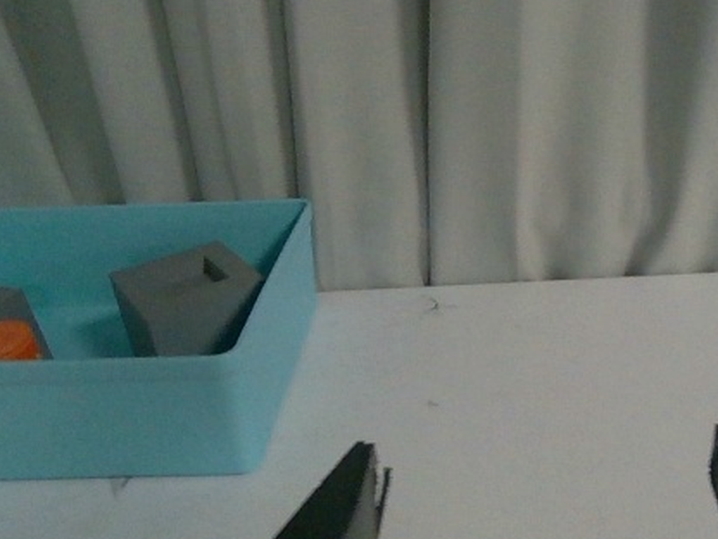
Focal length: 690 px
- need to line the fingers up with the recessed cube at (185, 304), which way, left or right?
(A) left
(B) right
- (A)
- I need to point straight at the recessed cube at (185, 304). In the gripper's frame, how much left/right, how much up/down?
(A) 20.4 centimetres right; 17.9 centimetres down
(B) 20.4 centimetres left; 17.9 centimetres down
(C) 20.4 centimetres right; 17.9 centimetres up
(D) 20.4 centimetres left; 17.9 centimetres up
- (B)
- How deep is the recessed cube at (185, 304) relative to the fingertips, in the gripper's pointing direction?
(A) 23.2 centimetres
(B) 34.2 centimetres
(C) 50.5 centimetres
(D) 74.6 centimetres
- (B)
